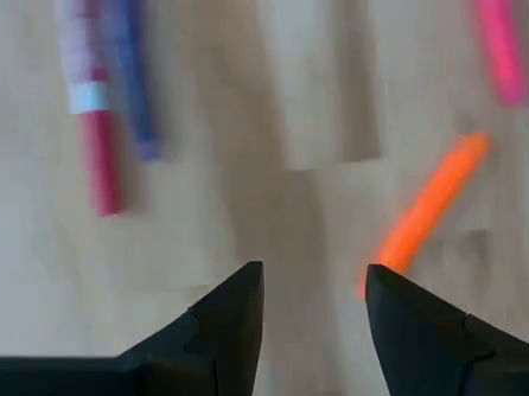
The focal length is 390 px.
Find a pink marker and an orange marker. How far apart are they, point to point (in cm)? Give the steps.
Pink marker: pixel (504, 69), depth ≈ 16.7 cm
Orange marker: pixel (441, 190), depth ≈ 16.9 cm
Difference in the image plane ≈ 5.9 cm
Depth difference = 16.9 - 16.7 = 0.2 cm
Distance = √(difference in the image plane² + depth difference²) = √(5.9² + 0.2²) = 5.9 cm
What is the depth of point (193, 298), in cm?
18.6
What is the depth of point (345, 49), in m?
0.170
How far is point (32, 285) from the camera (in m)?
0.189
